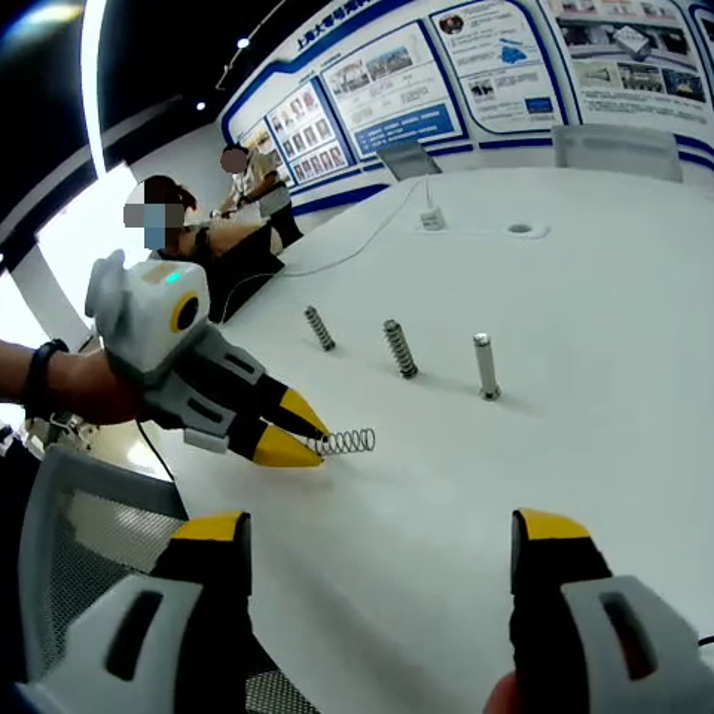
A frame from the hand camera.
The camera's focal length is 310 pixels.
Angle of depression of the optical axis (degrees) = 35
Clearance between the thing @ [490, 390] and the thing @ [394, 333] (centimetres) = 6.7
